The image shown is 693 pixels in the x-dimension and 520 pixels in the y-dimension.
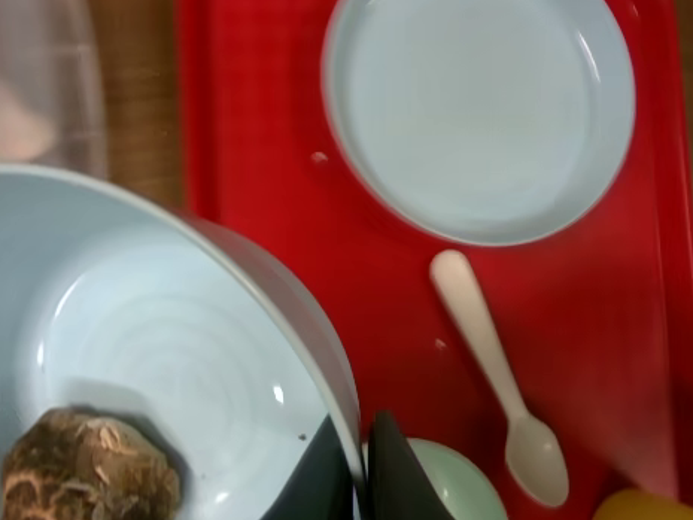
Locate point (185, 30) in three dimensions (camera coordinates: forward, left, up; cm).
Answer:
(26.1, 8.6, 12.3)

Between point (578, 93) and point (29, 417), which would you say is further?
point (578, 93)

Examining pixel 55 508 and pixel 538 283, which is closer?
pixel 55 508

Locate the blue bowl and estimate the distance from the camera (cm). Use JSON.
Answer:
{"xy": [142, 335], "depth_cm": 11.9}

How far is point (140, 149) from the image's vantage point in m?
0.27

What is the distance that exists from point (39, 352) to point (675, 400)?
341 mm

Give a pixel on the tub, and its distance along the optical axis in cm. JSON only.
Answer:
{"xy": [51, 82], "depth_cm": 25.4}

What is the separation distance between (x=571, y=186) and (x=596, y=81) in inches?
2.70

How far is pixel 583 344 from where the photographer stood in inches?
11.50

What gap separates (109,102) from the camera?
0.27 meters

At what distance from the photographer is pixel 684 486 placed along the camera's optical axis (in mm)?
295

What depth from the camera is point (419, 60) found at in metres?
0.29

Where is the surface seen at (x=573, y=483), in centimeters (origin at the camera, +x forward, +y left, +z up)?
(28.6, -13.8, -13.6)

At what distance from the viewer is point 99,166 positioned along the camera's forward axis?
0.26 metres

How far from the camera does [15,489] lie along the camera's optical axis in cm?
10.5

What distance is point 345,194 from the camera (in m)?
0.28

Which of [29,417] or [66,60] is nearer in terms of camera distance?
[29,417]

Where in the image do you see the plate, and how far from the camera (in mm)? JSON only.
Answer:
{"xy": [485, 103], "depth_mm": 291}

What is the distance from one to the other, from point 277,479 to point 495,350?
18.7cm

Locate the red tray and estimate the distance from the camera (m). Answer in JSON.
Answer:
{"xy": [260, 142], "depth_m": 0.273}

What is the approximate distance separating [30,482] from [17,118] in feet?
0.68
